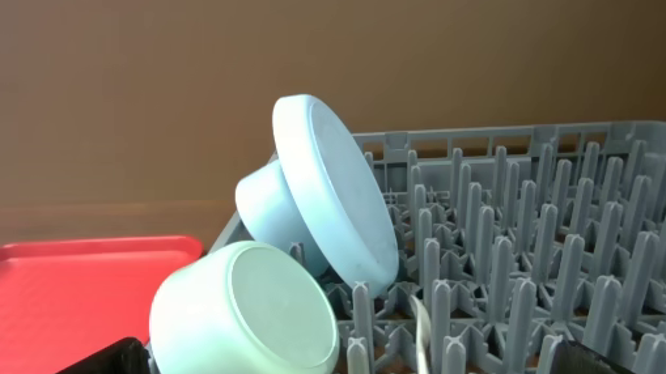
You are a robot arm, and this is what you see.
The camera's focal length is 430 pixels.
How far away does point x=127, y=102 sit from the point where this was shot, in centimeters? The camera is 62.6 cm from point x=127, y=102.
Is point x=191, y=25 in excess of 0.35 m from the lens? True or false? true
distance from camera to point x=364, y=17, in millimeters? It's roughly 542 mm from the lens.
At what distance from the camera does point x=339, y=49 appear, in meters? 0.560 m.
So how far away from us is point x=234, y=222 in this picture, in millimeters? 355 mm from the camera.
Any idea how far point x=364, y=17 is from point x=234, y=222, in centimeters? That's roughly 33.0 cm.
